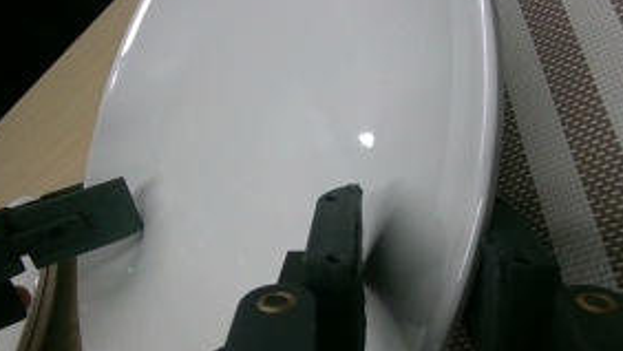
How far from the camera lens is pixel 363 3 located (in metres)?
0.137

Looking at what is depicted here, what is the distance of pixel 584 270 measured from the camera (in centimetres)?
11.0

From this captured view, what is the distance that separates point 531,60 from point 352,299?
10.8cm

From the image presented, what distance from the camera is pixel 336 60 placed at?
0.147 m

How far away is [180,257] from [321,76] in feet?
0.290

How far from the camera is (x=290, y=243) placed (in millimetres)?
141

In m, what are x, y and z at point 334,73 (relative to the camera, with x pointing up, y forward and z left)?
(0.031, 0.146, -0.007)

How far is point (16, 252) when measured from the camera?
0.593 ft

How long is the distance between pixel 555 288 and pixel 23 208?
0.186m

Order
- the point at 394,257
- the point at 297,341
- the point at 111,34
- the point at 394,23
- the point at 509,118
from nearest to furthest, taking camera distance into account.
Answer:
the point at 297,341 → the point at 394,257 → the point at 394,23 → the point at 509,118 → the point at 111,34

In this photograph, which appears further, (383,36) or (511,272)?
(383,36)

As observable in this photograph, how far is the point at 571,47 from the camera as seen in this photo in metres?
0.136

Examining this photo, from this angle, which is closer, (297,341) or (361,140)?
(297,341)

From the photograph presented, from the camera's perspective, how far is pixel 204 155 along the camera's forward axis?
0.635ft

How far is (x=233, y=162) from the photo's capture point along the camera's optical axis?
181 mm

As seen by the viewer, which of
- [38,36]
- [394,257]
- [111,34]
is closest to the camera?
[394,257]

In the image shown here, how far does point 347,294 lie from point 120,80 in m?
0.184

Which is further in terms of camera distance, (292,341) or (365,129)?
(365,129)

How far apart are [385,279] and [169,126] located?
0.145 m

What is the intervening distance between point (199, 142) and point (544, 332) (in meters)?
0.155

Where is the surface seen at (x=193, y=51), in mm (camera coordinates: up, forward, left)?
(52, 210, 49)

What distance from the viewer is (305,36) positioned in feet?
0.543

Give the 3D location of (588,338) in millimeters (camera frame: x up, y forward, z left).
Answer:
(-21, 58, -36)
